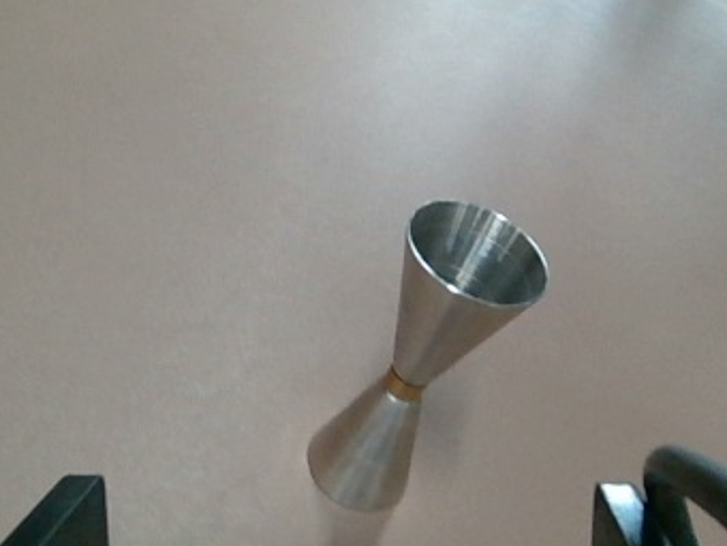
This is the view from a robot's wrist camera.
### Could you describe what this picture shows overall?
A double-ended metal jigger stands upright on a plain, pinkish-beige surface, with a gold-coloured band around its narrow middle. Dark parts of what look like gripper fingers poke in at the lower left and lower right corners. Soft light reflects off the surface toward the top.

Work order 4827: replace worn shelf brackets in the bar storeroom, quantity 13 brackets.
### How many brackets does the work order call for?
The work order calls for 13 brackets.

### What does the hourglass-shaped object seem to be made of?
It seems to be made of metal, probably stainless steel.

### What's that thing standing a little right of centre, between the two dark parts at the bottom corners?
It's a double-ended jigger, used for measuring drinks.

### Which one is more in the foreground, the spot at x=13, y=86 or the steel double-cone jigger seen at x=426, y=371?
The steel double-cone jigger seen at x=426, y=371

